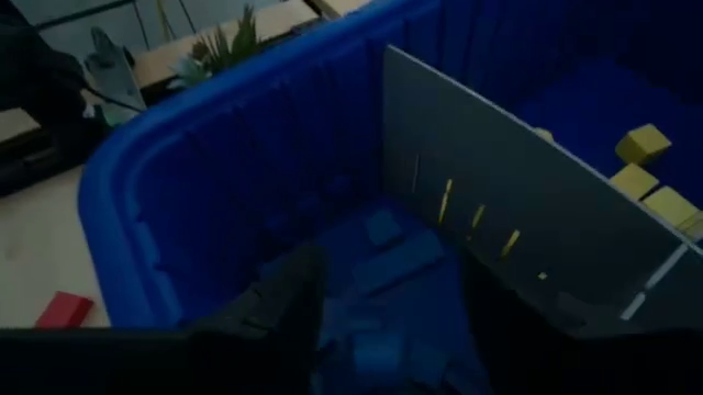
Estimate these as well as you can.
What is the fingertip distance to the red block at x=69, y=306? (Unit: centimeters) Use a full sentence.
The red block at x=69, y=306 sits 37.1 cm from the gripper's fingertips.

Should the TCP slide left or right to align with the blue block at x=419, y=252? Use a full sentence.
Aligning the TCP with the blue block at x=419, y=252 requires a shift to the right.

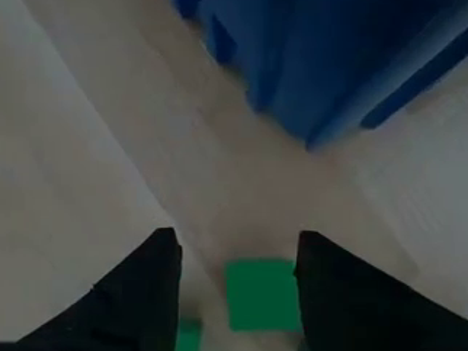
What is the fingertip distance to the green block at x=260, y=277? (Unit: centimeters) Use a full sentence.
The green block at x=260, y=277 sits 9.8 cm from the gripper's fingertips.

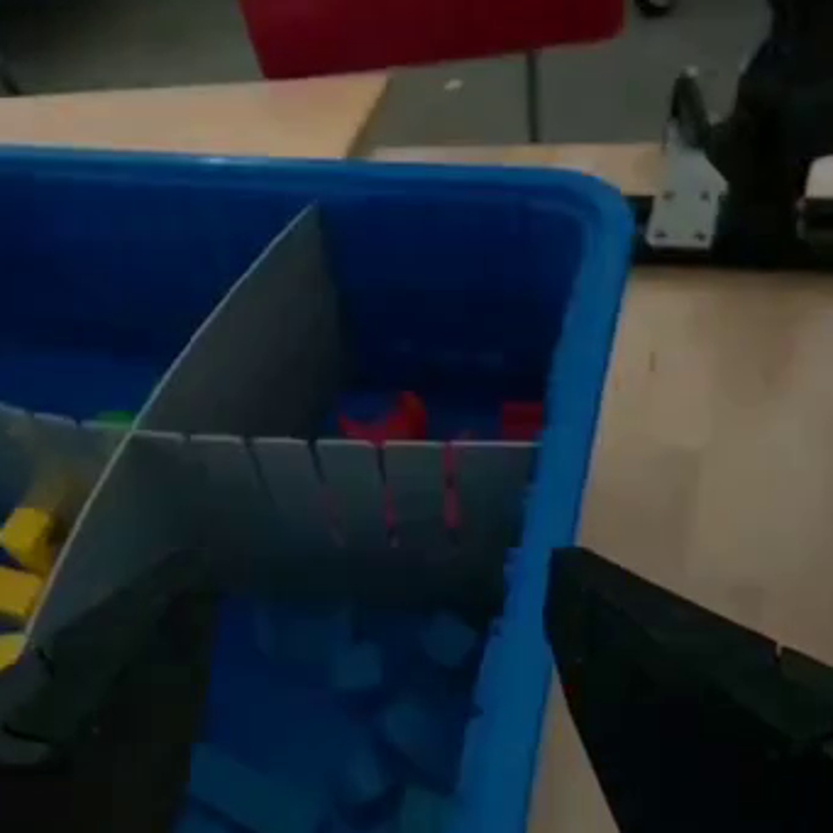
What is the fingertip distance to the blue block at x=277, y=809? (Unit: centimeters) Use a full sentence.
The blue block at x=277, y=809 sits 37.5 cm from the gripper's fingertips.

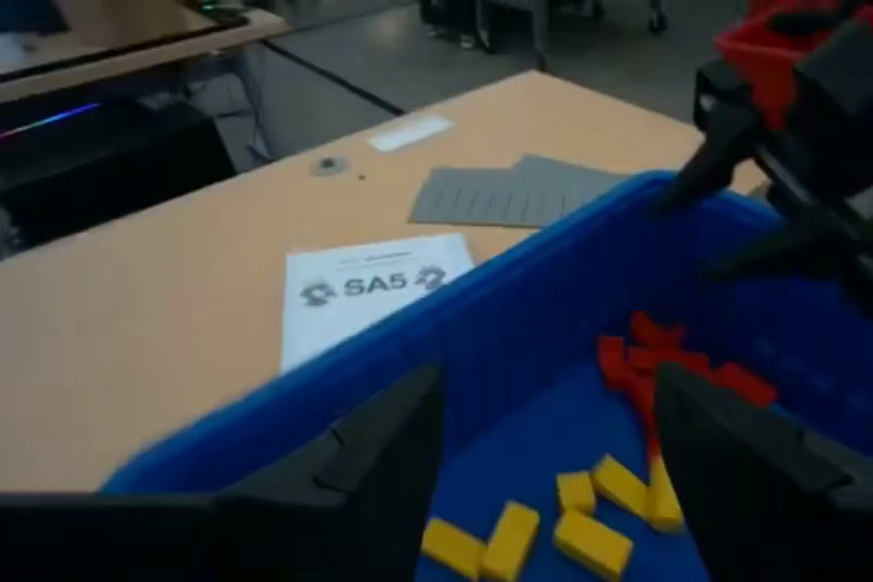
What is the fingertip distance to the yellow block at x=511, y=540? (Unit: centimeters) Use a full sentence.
The yellow block at x=511, y=540 sits 38.7 cm from the gripper's fingertips.

